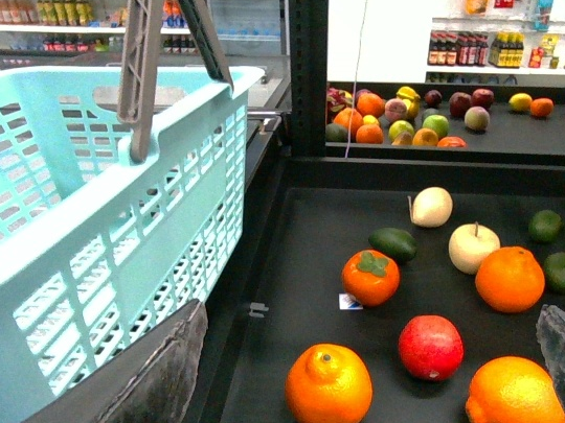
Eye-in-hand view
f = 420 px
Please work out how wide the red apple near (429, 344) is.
Approximately 3.1 in.
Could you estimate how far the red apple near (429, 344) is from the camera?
Approximately 20.1 in.
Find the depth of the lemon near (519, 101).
Approximately 62.0 in.
